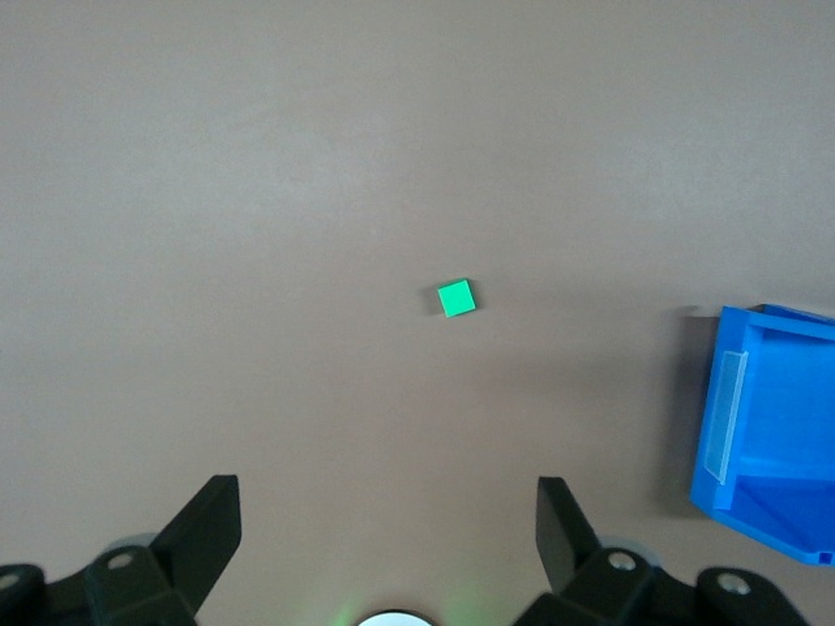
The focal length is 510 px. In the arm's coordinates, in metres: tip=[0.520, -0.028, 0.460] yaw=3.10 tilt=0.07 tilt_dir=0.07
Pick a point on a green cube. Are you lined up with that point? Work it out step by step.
Green cube: pixel (457, 294)
Spot straight below the gripper: (439, 332)
Gap right in the image: about 0.022 m
Gap up in the image: about 0.049 m
Image right, in the arm's axes = (cos(yaw), sin(yaw)) = (cos(3.10), sin(3.10)) = (-0.999, 0.042)
Image up, in the arm's axes = (-sin(yaw), cos(yaw)) = (-0.042, -0.999)
Move = gap right * image right + gap up * image up = 0.022 * (-0.999, 0.042) + 0.049 * (-0.042, -0.999) = (-0.024, -0.048) m
New position = tip + move = (0.520, -0.028) + (-0.024, -0.048) = (0.496, -0.076) m
Length of the move = sqrt((-0.024)^2 + (-0.048)^2) = 0.054 m
Lined up (within 0.02 m)? 0.054 >= 0.02, so no
